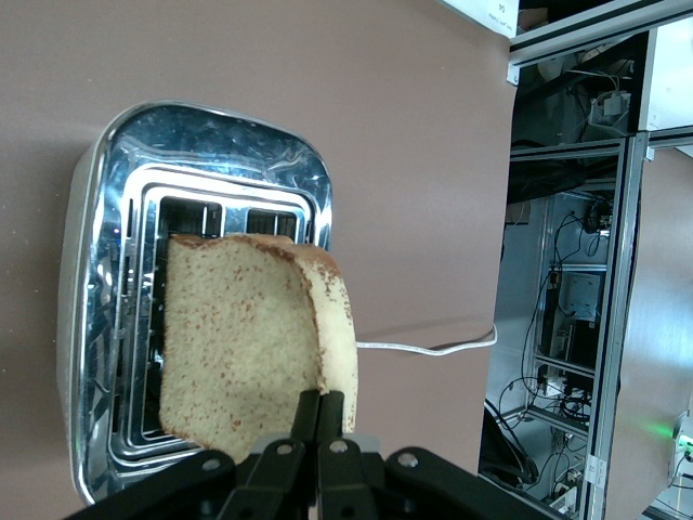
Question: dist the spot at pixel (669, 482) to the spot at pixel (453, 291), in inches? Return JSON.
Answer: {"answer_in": 60.0}

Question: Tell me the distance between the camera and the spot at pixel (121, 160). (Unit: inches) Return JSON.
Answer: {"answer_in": 8.3}

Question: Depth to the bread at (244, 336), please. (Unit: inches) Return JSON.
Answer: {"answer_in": 7.2}

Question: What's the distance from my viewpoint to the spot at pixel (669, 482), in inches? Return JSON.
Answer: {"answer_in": 59.8}

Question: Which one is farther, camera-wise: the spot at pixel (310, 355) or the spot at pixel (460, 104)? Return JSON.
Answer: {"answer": "spot at pixel (460, 104)"}

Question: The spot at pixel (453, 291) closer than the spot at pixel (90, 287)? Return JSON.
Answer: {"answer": false}

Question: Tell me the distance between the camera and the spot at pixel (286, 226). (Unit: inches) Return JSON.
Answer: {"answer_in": 10.9}

